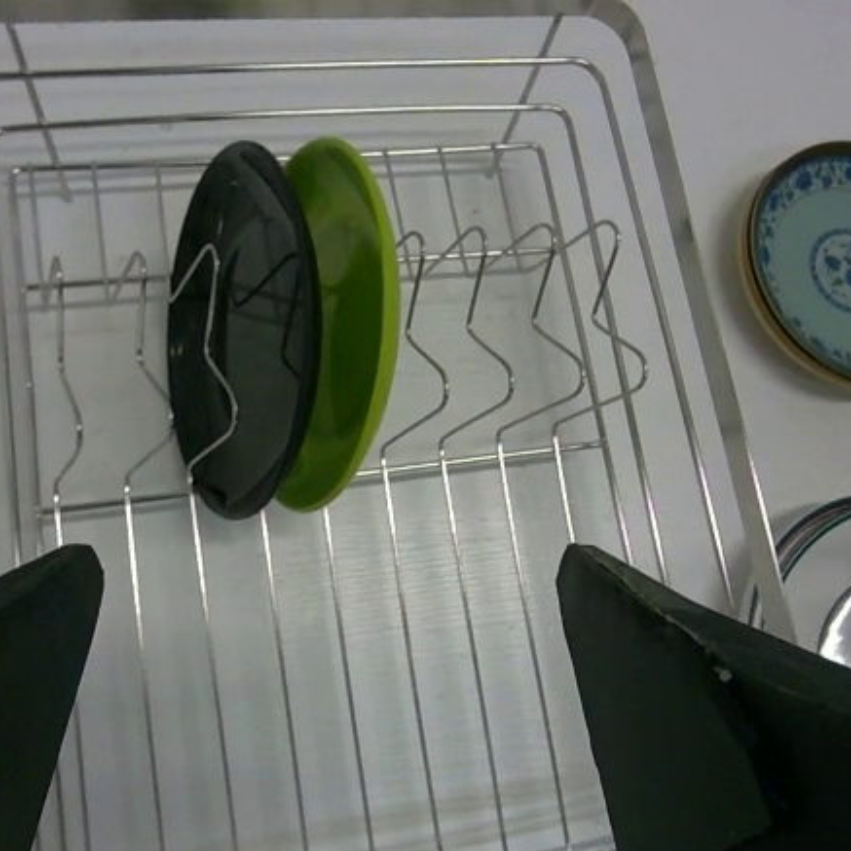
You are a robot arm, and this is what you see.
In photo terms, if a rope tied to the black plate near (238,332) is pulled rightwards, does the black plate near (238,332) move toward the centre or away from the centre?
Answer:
toward the centre
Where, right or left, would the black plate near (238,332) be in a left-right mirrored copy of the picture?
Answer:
right
